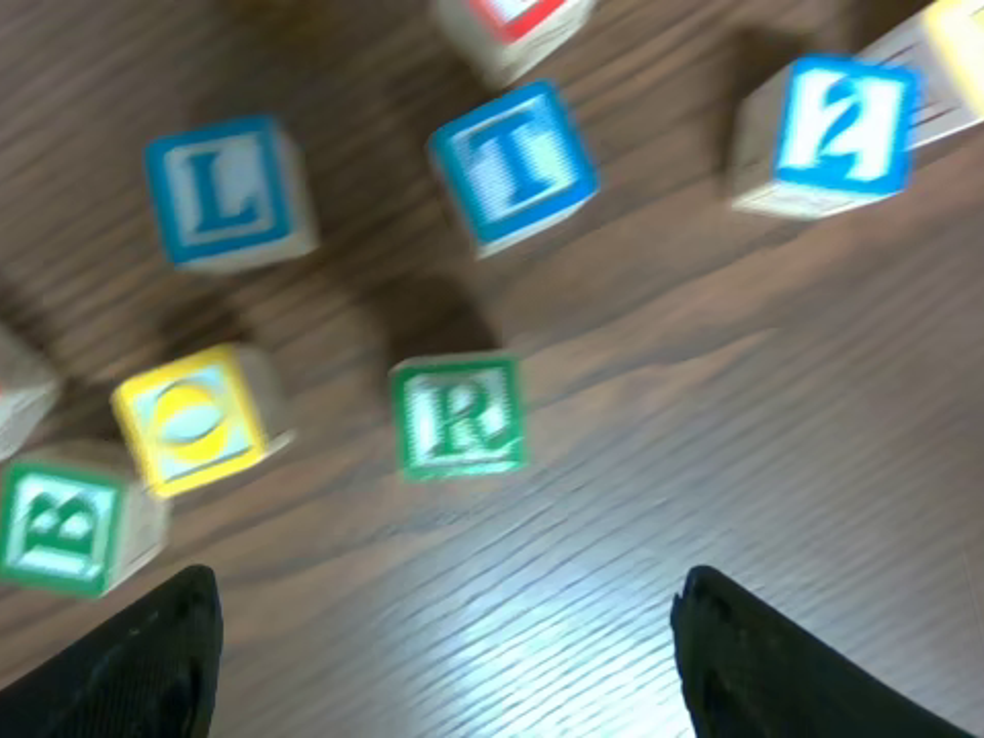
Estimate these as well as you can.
**Is the width of the green-and-white cube seen at 458,396 under 0.68 inches? Return a boolean.**
false

**For moving the block seen at 511,160 to the green-and-white cube seen at 458,396, state the direction in the image: up or down.**
down

**width of the block seen at 511,160 more than 0.6 inches? Return a boolean.**
true

